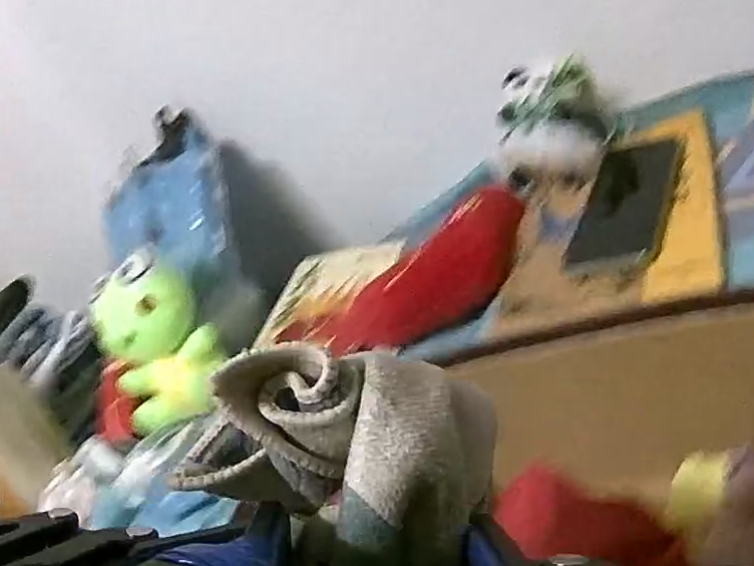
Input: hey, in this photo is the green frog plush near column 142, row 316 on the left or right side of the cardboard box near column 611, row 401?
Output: left
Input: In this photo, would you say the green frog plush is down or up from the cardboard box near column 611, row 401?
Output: up
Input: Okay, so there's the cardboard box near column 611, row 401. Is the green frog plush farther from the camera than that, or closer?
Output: farther
